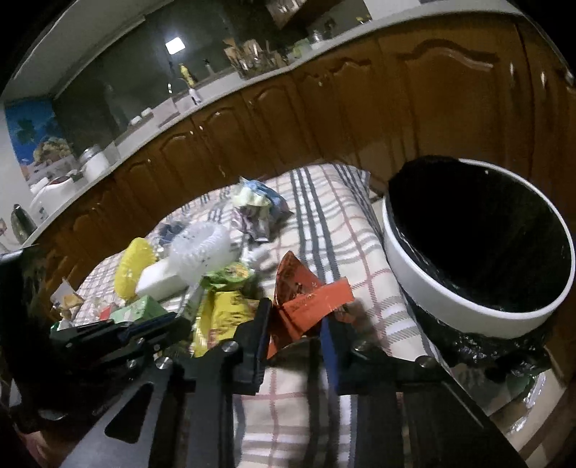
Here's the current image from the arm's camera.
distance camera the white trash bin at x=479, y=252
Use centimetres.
~22.2 centimetres.
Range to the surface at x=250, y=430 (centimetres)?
~10.9 centimetres.
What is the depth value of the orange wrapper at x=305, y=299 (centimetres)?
~11.6 centimetres.
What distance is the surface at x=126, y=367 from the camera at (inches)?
~3.5 inches.
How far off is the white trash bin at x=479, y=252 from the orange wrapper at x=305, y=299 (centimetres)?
~26.8 centimetres.
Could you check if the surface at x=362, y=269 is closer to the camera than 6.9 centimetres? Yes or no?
No.
